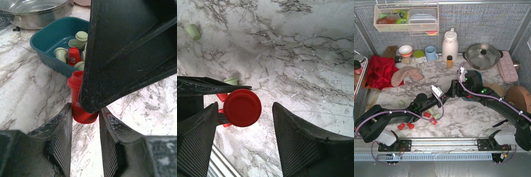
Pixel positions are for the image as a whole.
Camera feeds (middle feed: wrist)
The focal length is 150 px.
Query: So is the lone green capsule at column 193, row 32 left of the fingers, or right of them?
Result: left
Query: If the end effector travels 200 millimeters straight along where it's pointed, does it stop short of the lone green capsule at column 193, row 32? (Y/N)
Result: Y
